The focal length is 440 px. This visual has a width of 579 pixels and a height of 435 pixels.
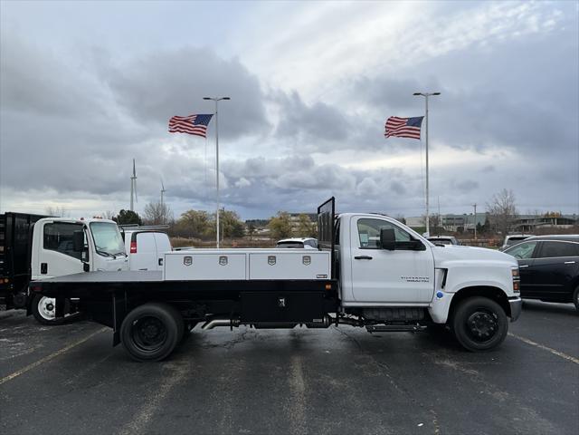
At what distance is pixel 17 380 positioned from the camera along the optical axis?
18.4ft

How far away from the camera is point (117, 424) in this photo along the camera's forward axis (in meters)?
4.25

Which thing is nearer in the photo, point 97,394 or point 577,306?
point 97,394

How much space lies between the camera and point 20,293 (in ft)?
29.9

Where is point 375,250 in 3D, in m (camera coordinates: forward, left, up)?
(6.66, -1.32, -0.50)

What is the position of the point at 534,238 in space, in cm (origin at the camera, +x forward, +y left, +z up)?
(1093, -614, -53)

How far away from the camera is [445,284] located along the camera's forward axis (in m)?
6.56

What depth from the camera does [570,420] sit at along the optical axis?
4289 mm

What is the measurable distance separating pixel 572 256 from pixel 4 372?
1123 cm

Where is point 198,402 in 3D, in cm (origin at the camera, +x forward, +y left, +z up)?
(479, 100, -203)

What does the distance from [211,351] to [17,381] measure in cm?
262

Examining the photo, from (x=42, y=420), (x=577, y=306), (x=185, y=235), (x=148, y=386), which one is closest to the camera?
(x=42, y=420)

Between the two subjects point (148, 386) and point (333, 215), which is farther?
point (333, 215)

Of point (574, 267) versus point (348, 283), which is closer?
point (348, 283)

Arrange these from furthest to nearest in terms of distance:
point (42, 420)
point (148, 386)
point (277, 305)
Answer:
point (277, 305) > point (148, 386) > point (42, 420)

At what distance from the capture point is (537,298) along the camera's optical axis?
10.4m

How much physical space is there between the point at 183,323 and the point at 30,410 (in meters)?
2.31

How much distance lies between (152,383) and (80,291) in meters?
1.99

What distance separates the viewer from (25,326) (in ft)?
29.6

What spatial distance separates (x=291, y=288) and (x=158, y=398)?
92.8 inches

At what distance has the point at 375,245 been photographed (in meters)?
6.73

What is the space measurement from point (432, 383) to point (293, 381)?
1.71 m

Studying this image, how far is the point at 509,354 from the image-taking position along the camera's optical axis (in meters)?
6.56
